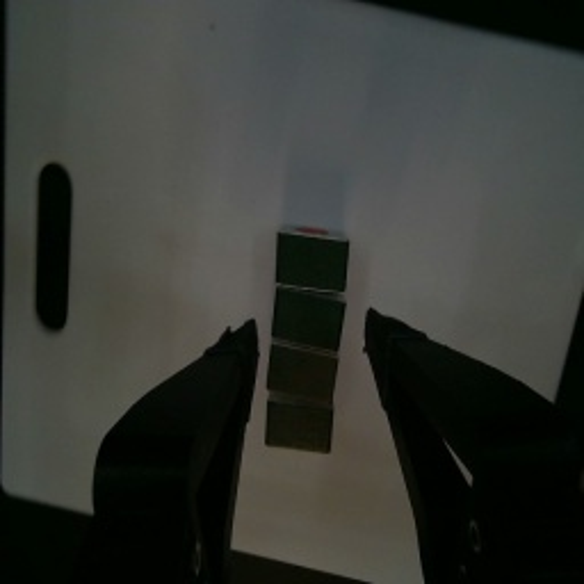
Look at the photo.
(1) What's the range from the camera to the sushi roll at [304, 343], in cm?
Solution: 17.8cm
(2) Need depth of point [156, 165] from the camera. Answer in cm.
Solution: 19.6cm
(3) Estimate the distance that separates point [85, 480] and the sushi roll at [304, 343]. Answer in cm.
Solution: 16.0cm
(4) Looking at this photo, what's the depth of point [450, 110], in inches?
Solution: 7.4in
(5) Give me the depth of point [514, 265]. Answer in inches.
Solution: 7.8in
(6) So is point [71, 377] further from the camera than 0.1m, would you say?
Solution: yes
